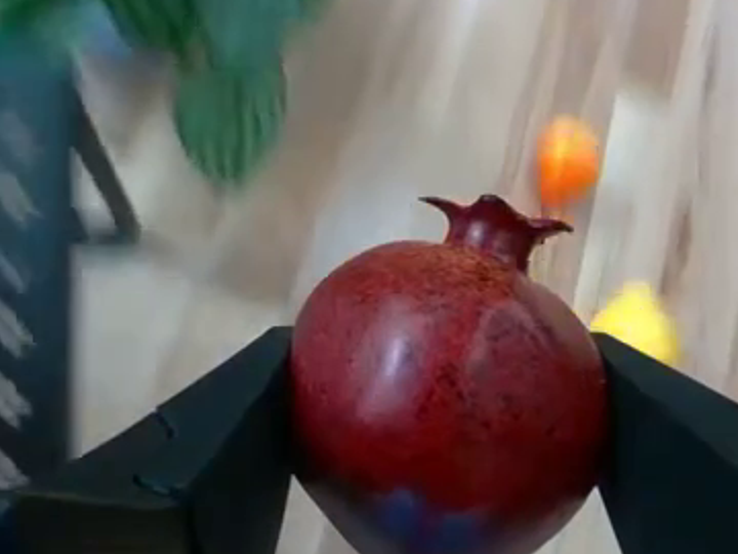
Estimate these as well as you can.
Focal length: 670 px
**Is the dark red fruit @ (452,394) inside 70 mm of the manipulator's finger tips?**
yes

